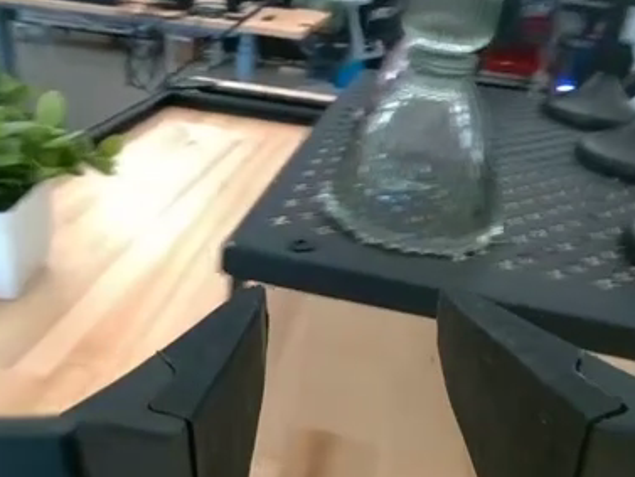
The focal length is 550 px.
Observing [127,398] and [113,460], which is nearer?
[113,460]

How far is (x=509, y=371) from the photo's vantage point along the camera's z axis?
77 millimetres

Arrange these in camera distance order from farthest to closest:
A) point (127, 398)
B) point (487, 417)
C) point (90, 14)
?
point (90, 14)
point (487, 417)
point (127, 398)

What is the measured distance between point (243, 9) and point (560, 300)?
2.422m

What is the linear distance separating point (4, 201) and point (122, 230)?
0.132 m

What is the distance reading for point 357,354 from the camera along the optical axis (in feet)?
1.146

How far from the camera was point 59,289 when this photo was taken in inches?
14.78

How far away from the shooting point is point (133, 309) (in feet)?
1.191

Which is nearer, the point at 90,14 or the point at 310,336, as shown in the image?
the point at 310,336

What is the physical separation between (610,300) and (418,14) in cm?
11.3

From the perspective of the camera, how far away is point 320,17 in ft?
7.935

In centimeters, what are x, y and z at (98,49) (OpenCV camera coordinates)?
(-188.8, -162.3, 458.1)

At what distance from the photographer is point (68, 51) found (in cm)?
456.1

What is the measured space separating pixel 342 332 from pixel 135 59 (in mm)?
2742

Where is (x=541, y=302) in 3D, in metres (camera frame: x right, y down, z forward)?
(0.070, 0.020, 0.174)

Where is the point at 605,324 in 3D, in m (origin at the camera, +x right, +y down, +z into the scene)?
(0.088, 0.026, 0.169)

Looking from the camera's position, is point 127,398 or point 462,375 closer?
point 127,398

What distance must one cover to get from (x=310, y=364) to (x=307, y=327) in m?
0.036

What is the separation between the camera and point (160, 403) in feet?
0.201

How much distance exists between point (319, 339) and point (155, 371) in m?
0.294

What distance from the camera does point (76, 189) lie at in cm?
51.1

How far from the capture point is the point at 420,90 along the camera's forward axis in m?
0.188

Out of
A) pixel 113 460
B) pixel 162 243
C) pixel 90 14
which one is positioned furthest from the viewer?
pixel 90 14
